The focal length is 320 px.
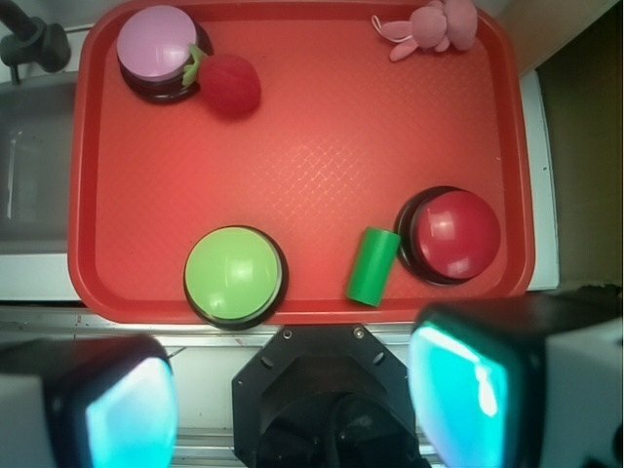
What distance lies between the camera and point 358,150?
0.294m

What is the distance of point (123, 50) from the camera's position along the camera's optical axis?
10.25 inches

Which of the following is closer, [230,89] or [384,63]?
[230,89]

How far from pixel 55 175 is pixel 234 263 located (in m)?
0.203

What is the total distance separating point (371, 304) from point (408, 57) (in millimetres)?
237

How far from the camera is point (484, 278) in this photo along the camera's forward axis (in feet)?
0.952

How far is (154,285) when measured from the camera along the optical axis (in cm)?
28.2

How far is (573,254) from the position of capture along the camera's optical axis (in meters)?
0.287

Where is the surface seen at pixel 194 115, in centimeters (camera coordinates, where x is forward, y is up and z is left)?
(29.2, 11.3, 9.4)

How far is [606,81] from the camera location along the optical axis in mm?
235

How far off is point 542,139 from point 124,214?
0.413 meters

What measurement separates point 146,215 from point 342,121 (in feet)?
0.649

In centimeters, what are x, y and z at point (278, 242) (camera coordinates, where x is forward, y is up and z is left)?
(28.7, -0.3, 1.6)

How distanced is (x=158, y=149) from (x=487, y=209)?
11.54 inches

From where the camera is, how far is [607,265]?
0.826 feet

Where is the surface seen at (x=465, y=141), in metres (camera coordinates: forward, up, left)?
(0.298, 0.092, -0.161)

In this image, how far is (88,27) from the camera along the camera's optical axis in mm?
302

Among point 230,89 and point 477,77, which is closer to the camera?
point 230,89

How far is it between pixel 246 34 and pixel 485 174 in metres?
0.263

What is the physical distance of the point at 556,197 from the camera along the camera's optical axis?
304 mm
